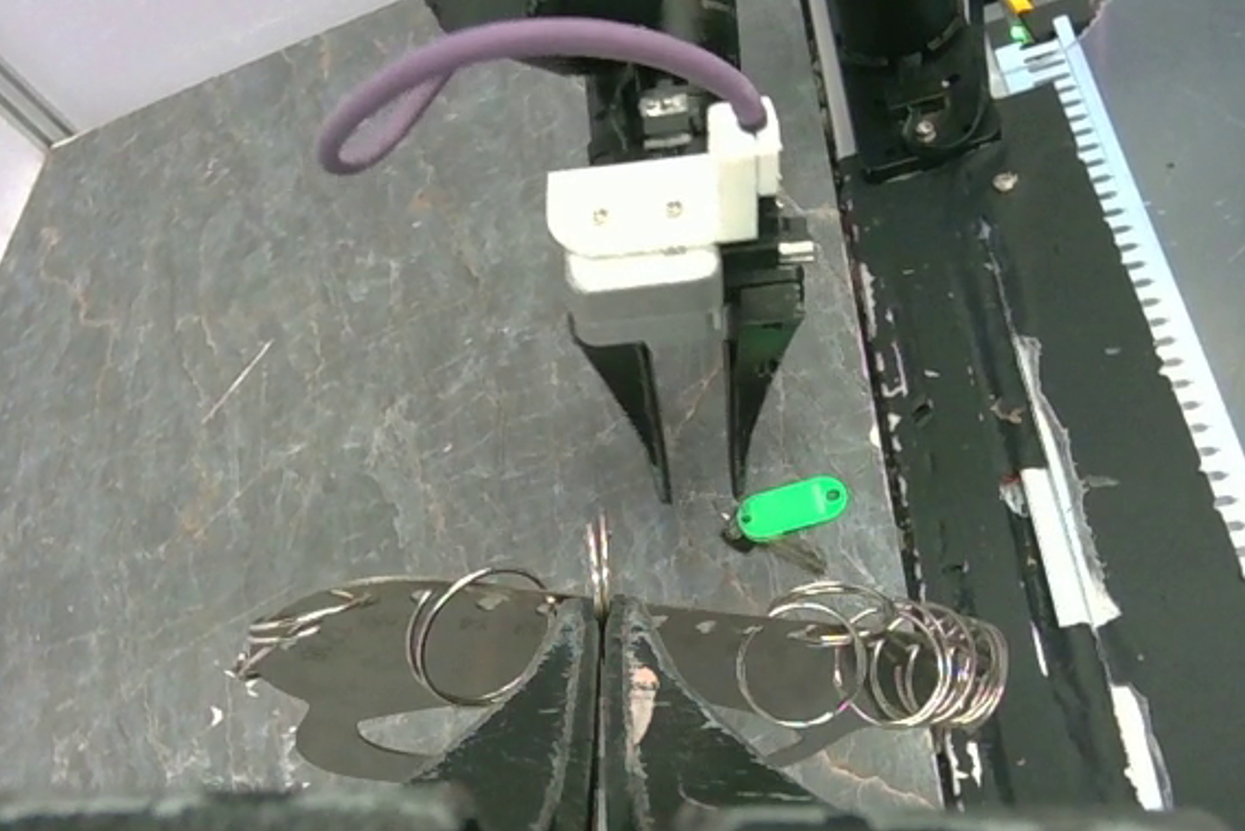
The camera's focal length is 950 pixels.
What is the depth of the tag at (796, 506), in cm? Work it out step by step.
True size ≈ 5.0 cm
Opposite edges: (737, 525), (845, 491)
Apparent size = sqrt((845 - 737)^2 + (525 - 491)^2) = 113 px
Depth = focal length * true size / apparent size = 950 * 5.0 / 113 = 42.0 cm
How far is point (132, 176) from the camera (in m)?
0.804
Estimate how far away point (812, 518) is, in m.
0.413
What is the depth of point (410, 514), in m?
0.504
